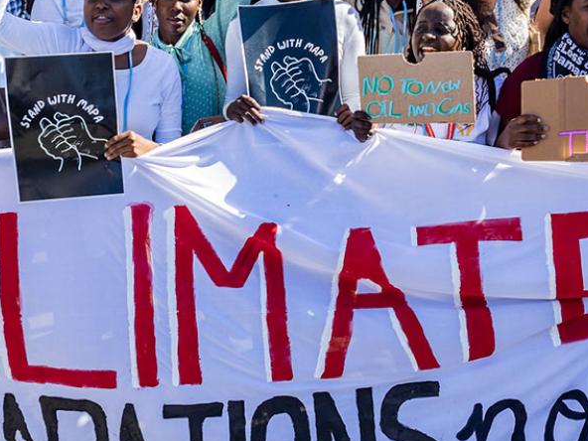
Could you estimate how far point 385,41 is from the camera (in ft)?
13.8

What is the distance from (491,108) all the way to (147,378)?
162cm

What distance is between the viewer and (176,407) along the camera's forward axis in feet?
10.7

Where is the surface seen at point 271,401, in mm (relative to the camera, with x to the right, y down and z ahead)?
(-75, 594, 3253)

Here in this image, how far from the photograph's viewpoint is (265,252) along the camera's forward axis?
3.23 m

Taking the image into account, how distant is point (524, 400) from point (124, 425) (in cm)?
133

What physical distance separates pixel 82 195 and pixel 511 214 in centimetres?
142

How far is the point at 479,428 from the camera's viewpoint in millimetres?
3269

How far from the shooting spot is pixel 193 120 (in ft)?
12.9

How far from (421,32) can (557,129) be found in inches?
26.6

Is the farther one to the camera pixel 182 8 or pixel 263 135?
pixel 182 8

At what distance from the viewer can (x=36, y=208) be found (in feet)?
10.5

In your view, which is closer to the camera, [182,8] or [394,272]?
[394,272]

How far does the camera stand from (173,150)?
3228mm

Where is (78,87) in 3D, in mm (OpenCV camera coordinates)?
(-678, -419, 2998)

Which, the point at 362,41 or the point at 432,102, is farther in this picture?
the point at 362,41

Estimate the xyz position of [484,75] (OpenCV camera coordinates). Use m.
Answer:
(0.74, -0.57, 3.72)

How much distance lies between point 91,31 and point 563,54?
174cm

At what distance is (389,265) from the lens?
10.6 feet

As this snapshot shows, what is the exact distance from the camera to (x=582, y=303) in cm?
326

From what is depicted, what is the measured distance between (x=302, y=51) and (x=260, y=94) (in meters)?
0.21
